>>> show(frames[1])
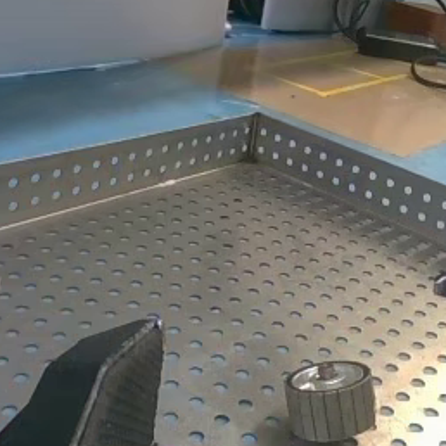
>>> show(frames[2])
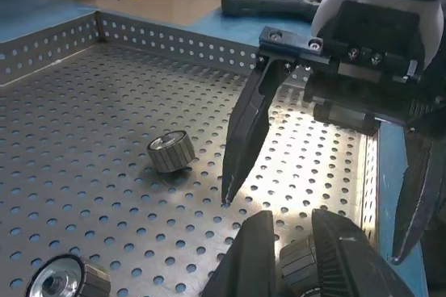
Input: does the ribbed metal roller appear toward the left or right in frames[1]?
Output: right
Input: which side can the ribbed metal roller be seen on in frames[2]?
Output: left
